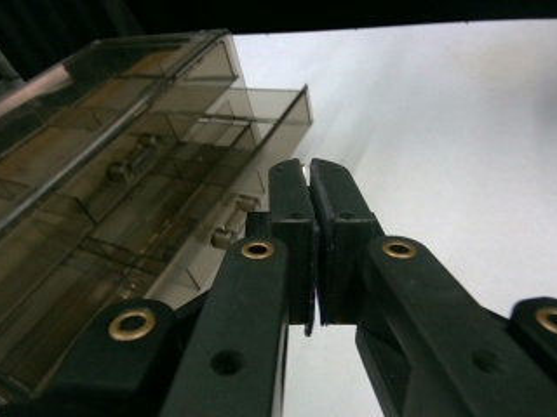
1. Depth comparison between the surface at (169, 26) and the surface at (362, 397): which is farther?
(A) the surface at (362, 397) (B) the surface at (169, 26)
B
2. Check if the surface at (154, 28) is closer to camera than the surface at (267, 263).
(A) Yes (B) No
B
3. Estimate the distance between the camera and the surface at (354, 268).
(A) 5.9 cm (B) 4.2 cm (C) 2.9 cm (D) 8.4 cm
D
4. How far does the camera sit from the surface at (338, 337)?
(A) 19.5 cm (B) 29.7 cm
A
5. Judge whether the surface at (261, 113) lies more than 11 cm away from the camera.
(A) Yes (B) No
A
